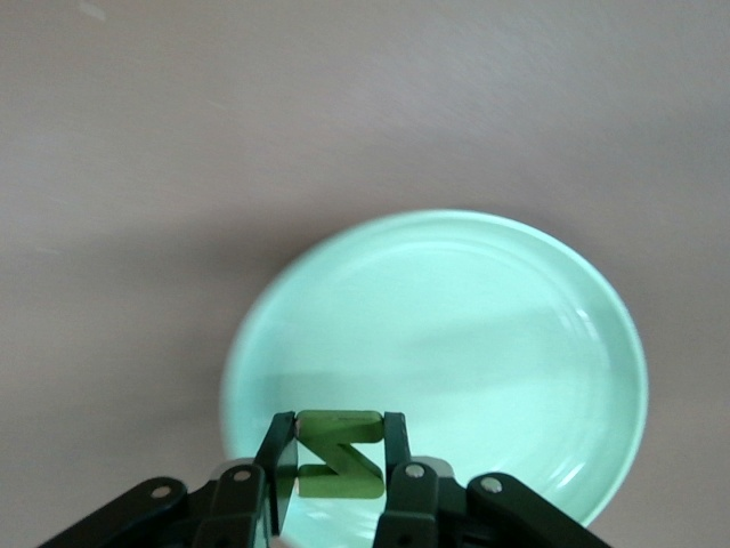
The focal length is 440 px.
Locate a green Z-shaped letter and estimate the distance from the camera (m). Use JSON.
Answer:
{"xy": [339, 468], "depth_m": 0.146}

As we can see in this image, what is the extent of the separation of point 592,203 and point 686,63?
0.235ft

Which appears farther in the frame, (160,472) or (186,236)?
(160,472)

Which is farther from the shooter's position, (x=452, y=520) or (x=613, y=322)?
(x=613, y=322)

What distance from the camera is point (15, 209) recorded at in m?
0.21

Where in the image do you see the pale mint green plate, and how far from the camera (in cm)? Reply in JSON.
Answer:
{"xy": [479, 332], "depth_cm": 22.0}

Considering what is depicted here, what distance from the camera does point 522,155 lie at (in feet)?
0.67

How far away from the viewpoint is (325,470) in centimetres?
14.8

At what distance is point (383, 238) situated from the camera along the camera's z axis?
0.649ft

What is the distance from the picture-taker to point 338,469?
0.15 meters

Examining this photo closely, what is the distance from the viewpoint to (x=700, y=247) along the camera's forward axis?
216 millimetres

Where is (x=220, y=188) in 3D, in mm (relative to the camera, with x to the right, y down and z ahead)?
(-68, -40, 205)

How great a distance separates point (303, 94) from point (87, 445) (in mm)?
215

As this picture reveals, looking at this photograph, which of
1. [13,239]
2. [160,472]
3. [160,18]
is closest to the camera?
[160,18]

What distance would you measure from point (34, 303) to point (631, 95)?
0.30 meters

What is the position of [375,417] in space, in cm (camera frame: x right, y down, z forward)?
(0.3, 4.9, 15.2)

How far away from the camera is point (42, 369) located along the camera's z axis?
0.736 ft

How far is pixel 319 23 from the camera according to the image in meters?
0.19

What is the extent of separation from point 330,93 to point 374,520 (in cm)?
21.9
